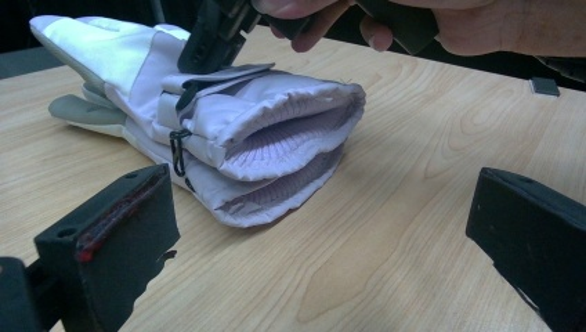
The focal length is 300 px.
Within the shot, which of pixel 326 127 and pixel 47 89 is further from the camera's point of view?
pixel 47 89

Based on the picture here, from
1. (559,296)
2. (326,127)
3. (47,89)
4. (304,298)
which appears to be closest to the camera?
(559,296)

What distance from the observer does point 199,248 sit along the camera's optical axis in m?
0.160

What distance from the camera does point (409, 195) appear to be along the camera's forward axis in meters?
0.190

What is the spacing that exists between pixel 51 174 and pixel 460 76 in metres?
0.404

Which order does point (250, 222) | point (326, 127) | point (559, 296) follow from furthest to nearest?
point (326, 127)
point (250, 222)
point (559, 296)

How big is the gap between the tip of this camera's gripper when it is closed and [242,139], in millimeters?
52

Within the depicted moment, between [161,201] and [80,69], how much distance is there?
17.7 centimetres

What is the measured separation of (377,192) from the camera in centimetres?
19.3

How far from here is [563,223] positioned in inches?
2.48

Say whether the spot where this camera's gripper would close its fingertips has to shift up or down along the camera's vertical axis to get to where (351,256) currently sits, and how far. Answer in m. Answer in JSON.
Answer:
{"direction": "down", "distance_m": 0.039}

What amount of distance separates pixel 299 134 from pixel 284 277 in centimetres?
7.8

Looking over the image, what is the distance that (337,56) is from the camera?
1.375 feet

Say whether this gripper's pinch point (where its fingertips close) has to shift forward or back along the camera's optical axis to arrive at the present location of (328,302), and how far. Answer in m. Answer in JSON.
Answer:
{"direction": "forward", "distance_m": 0.021}

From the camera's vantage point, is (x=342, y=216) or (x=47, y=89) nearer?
(x=342, y=216)

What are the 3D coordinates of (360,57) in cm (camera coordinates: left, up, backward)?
(-9.1, 14.9, -40.9)

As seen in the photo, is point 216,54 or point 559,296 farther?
point 216,54

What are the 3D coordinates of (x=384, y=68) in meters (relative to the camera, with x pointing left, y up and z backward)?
(-0.115, 0.122, -0.374)

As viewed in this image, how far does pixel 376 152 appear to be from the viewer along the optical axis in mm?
229

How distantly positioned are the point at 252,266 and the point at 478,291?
0.107 meters

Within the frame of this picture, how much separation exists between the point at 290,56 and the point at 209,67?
263mm

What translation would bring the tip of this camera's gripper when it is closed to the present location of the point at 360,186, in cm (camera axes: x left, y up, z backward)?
(-3.5, -0.6, -8.5)

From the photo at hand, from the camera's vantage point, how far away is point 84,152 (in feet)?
0.773

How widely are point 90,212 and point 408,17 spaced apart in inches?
5.99

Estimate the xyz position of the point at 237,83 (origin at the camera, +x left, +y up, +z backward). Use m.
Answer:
(0.034, 0.049, -0.179)

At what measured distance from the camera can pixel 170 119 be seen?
0.173 m

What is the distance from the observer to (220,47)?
17.3 centimetres
